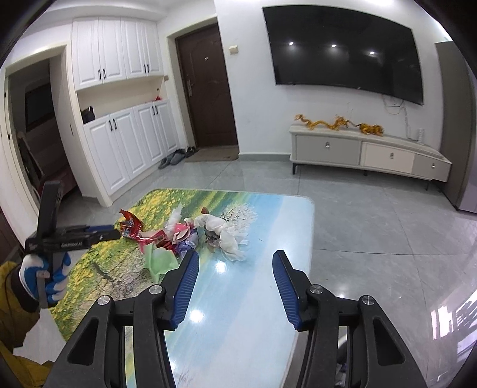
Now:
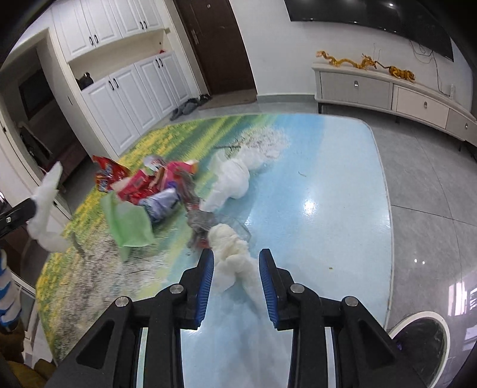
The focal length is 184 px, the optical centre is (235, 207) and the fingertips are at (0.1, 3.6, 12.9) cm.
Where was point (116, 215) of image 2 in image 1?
[152, 256]
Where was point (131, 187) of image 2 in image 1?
[161, 239]
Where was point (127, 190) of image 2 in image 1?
[158, 240]
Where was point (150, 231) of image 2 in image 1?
[175, 264]
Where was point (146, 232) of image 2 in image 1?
[172, 265]
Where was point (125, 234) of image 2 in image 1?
[156, 267]
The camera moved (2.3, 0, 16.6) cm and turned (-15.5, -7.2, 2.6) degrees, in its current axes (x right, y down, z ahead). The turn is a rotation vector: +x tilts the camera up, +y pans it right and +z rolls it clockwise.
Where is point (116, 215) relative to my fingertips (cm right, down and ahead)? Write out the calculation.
Same point in image 1: (152, 256)
Lens distortion: too large to triangulate
Depth by eye ≈ 17.5 cm
Right of the camera ≈ -13.4 cm
Down from the camera ≈ 0.9 cm
Offset = (right, down, depth) - fingertips = (-13.4, 0.9, 17.5) - (0.1, 3.6, 12.9) = (-13.5, -2.7, 4.6) cm
Would the fingertips close on that exact spot? no
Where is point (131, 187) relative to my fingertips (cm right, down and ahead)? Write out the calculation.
Same point in image 1: (161, 239)
Lens distortion: too large to triangulate
Depth by eye ≈ 25.1 cm
Right of the camera ≈ -16.1 cm
Down from the camera ≈ -3.2 cm
Offset = (right, down, depth) - fingertips = (-16.1, -3.2, 25.1) - (0.1, 3.6, 12.9) = (-16.2, -6.8, 12.2) cm
Would the fingertips close on that exact spot? no
